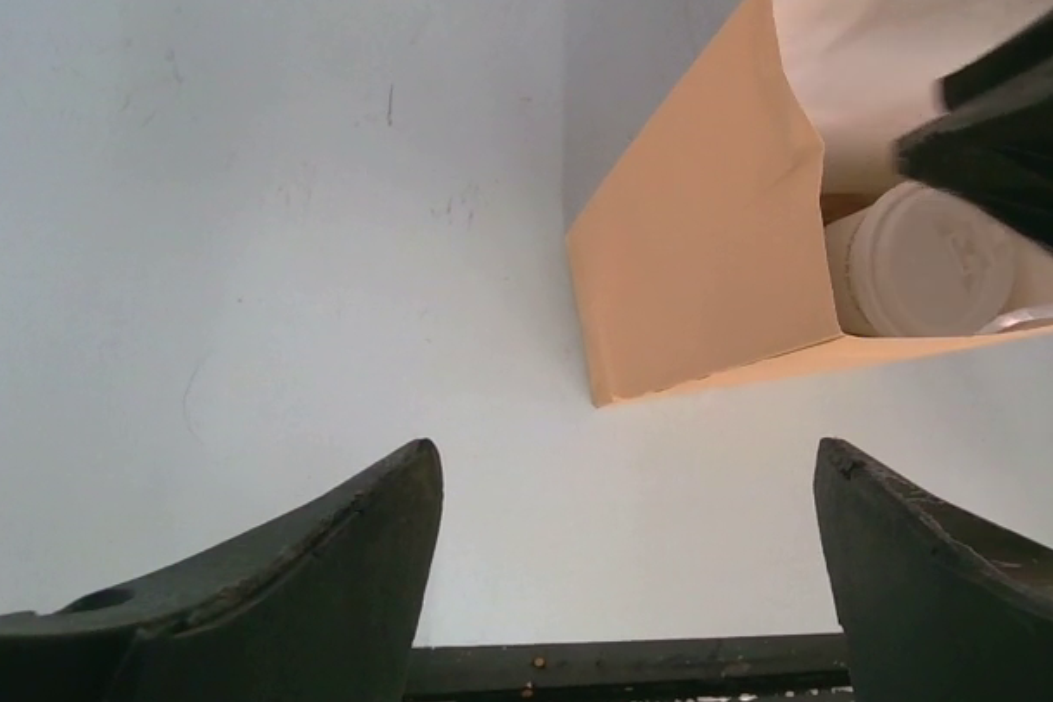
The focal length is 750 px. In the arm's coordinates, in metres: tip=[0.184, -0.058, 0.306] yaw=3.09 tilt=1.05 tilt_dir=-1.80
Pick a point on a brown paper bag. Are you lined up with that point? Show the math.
Brown paper bag: at (704, 294)
Going straight down, the gripper lands at: (479, 467)
Gap right in the picture ≈ 0.069 m
Gap up in the picture ≈ 0.067 m
Picture right, in the arm's axes = (cos(yaw), sin(yaw)) = (cos(3.09), sin(3.09)) = (-0.999, 0.052)
Picture up, in the arm's axes = (-sin(yaw), cos(yaw)) = (-0.052, -0.999)
Move = gap right × picture right + gap up × picture up = 0.069 × (-0.999, 0.052) + 0.067 × (-0.052, -0.999) = (-0.072, -0.063) m
New position = tip + move = (0.184, -0.058) + (-0.072, -0.063) = (0.112, -0.121) m
Distance to move = √((-0.072)² + (-0.063)²) = 0.096 m
Lined up (within 0.02 m)? 0.096 ≥ 0.02, so no
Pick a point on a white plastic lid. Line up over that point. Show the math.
White plastic lid: at (934, 286)
Going straight down, the gripper lands at: (479, 467)
Gap right in the picture ≈ 0.212 m
Gap up in the picture ≈ 0.091 m
Picture right, in the arm's axes = (cos(yaw), sin(yaw)) = (cos(3.09), sin(3.09)) = (-0.999, 0.052)
Picture up, in the arm's axes = (-sin(yaw), cos(yaw)) = (-0.052, -0.999)
Move = gap right × picture right + gap up × picture up = 0.212 × (-0.999, 0.052) + 0.091 × (-0.052, -0.999) = (-0.217, -0.080) m
New position = tip + move = (0.184, -0.058) + (-0.217, -0.080) = (-0.033, -0.138) m
Distance to move = √((-0.217)² + (-0.080)²) = 0.231 m
Lined up already (within 0.02 m)? 0.231 ≥ 0.02, so no
